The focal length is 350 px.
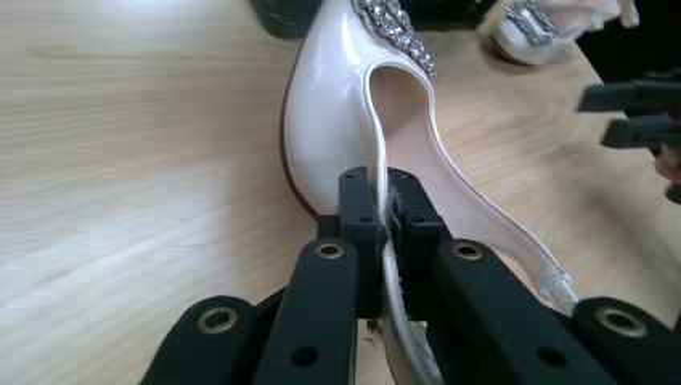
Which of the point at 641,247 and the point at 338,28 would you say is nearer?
the point at 338,28

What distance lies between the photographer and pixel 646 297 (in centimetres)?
33.8

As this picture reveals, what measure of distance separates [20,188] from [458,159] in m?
0.267

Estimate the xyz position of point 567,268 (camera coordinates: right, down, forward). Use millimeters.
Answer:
(194, 65, 296)

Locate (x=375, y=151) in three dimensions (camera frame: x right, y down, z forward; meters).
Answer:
(0.011, -0.013, 0.111)

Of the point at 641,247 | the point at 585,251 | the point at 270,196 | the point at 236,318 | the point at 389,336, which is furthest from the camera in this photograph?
the point at 641,247

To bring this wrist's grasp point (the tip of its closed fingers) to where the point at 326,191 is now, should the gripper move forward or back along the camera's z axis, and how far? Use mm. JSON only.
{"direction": "forward", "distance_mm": 21}

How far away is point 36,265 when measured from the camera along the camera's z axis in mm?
133

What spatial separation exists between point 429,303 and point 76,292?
136 mm

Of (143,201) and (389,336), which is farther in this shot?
(143,201)

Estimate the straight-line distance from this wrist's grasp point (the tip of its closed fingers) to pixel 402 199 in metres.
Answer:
0.020

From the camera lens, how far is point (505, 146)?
0.321m

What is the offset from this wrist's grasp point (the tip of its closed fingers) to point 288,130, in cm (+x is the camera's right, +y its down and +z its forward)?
(-3.1, -2.7, 3.2)

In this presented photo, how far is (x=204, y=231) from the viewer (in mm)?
167

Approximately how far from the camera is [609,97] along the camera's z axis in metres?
0.294

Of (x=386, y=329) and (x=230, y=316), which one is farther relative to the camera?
(x=386, y=329)

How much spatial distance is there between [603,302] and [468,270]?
0.023 metres

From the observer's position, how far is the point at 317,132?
132 mm

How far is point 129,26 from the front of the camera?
7.47 inches

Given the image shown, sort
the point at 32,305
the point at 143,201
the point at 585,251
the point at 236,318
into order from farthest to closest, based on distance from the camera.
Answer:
the point at 585,251
the point at 143,201
the point at 32,305
the point at 236,318

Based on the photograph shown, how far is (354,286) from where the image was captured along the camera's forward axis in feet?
0.211

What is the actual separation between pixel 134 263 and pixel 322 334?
0.128 meters

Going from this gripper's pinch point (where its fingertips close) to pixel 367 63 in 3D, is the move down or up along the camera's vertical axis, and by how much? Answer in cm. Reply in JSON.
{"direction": "up", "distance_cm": 5.2}

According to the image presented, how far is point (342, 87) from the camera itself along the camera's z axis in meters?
0.128

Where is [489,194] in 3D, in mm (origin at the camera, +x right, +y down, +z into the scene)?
(120, 2, 283)

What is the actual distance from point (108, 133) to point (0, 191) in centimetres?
4.5

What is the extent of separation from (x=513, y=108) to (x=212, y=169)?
0.309 meters
